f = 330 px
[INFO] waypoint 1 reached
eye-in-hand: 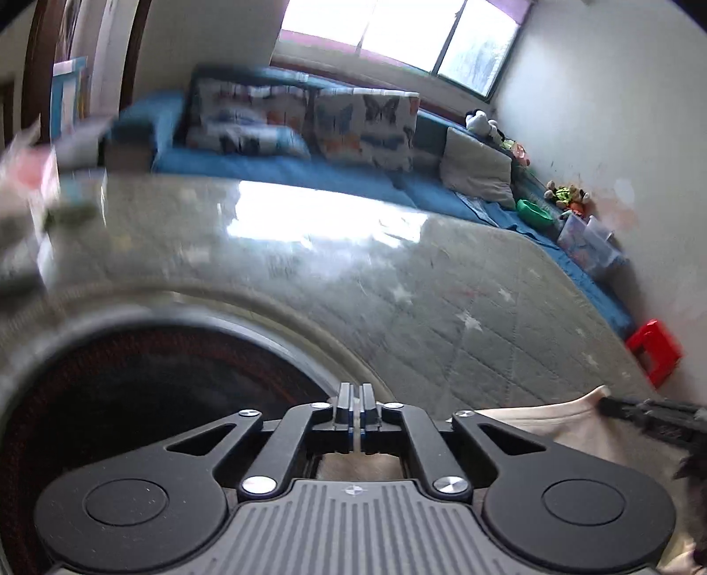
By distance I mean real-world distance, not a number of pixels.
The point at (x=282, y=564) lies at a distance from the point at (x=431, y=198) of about 173 cm.
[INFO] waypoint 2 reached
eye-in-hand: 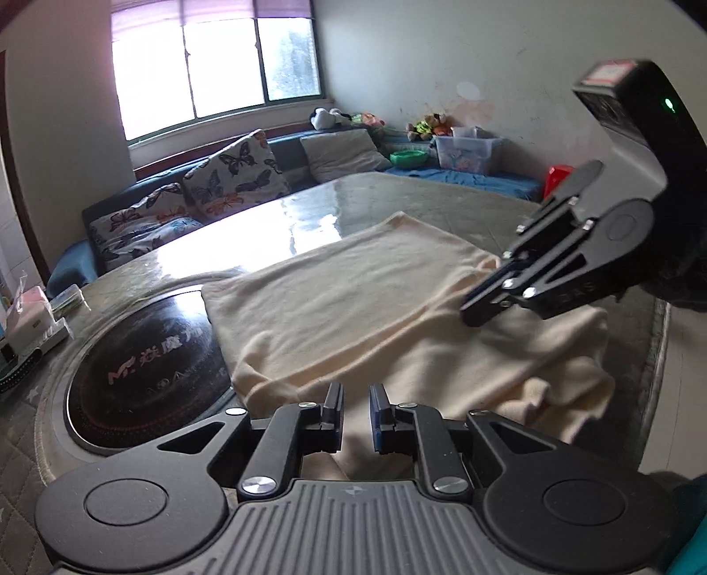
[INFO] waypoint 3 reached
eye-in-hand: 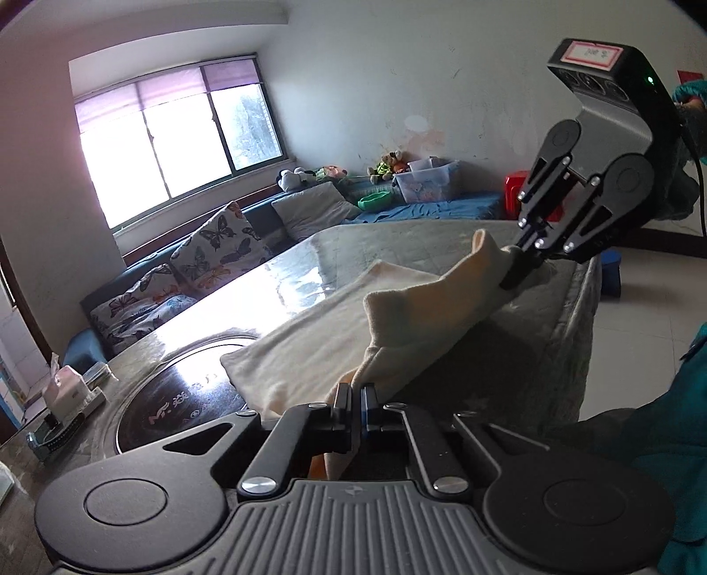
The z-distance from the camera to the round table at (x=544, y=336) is 27 cm.
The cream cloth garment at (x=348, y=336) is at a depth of 37 cm.
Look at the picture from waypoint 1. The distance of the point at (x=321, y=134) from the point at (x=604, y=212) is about 189 cm.
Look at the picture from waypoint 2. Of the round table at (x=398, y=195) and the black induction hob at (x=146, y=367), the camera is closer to the black induction hob.
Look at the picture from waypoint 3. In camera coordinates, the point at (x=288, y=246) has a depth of 233 cm.
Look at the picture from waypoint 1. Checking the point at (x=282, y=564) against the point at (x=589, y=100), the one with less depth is the point at (x=282, y=564).
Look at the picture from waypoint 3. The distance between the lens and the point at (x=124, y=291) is 170 cm.
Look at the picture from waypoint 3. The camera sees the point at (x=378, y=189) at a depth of 254 cm.
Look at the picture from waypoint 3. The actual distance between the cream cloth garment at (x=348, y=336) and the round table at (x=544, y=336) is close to 21 cm.
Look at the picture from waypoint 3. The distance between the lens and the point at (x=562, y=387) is 22 cm.
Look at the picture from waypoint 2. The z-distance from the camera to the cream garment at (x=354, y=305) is 29 cm.
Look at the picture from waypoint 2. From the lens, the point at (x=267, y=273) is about 36 cm away.
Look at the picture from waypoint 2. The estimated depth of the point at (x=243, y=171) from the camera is 184 cm.
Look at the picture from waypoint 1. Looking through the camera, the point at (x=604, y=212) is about 168 cm away.
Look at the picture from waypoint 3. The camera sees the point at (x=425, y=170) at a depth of 209 cm.
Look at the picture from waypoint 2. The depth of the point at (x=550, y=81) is 139 cm.
